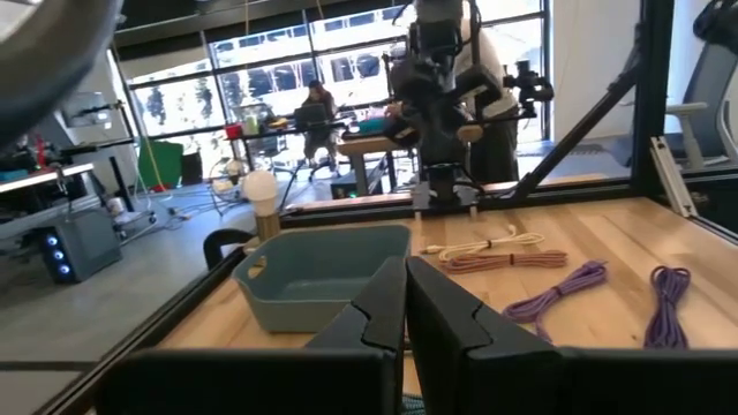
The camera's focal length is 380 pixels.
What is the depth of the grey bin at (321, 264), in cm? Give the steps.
Actual size: about 18.0 cm
Edges: (255, 316), (363, 227)
Size in pixels = sqrt((363 - 255)^2 + (316 - 227)^2) = 140 px
Depth = focal length * actual size / size in pixels = 380 * 18.0 / 140 = 48.9 cm
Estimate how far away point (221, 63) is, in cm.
454.8
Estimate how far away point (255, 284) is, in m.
0.479
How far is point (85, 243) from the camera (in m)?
3.134
